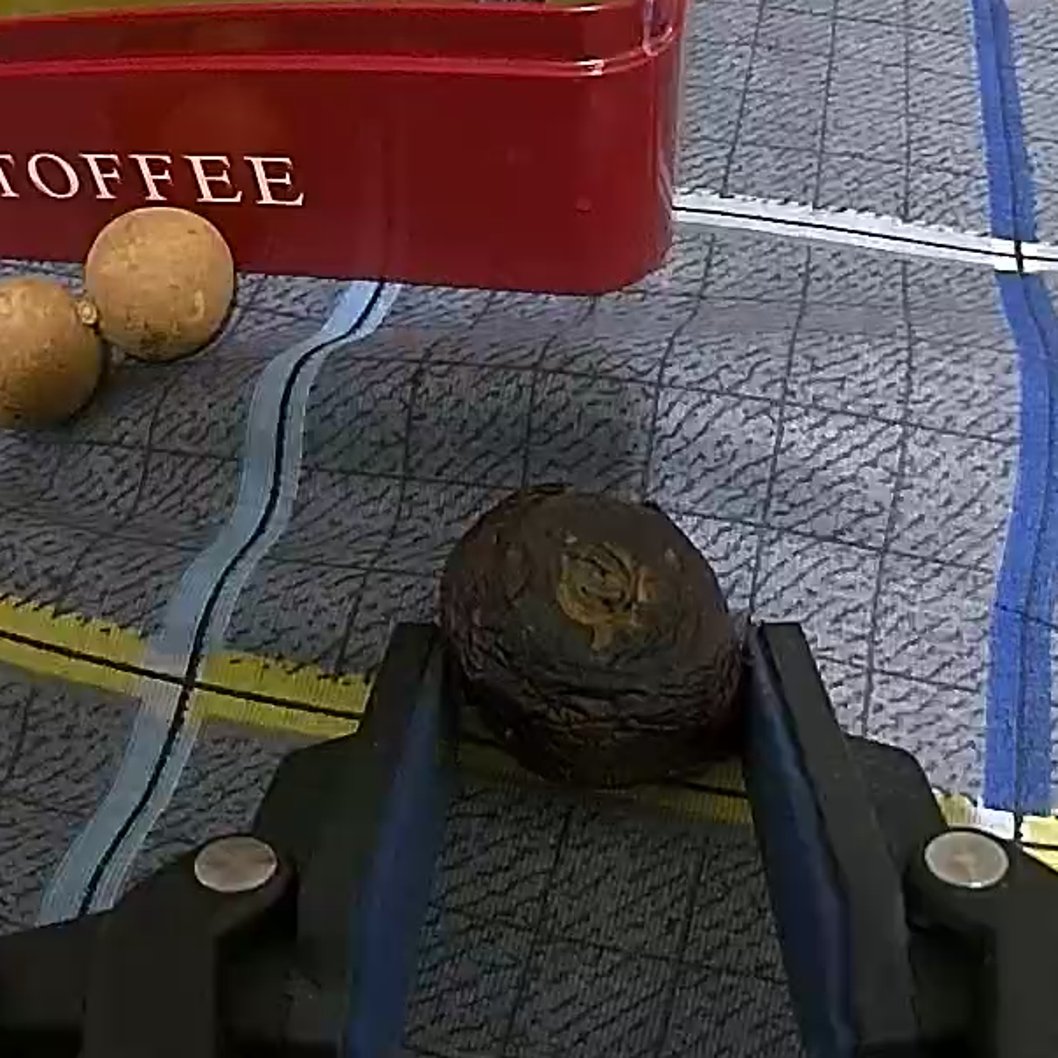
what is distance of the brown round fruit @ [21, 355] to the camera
roughly 13.9 centimeters

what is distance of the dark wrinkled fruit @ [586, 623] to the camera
roughly 11.1 centimeters

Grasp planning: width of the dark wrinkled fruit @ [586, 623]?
roughly 3.0 centimeters

